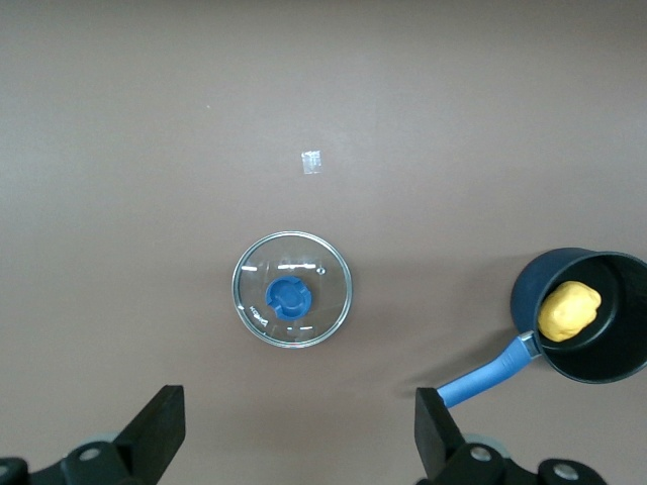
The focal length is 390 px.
Any idea how far point (490, 159) is from point (98, 335), in centimeters? 62.3 cm.
Checking: how far is point (467, 253) from my camera right now, in centimeters? 55.5 cm.
So how far away from us is point (597, 106) in this picture, in centimeters? 52.5 cm.
Could you check if point (390, 275) is closer to the camera than 80 cm? Write 1 for yes and 0 for no. 1
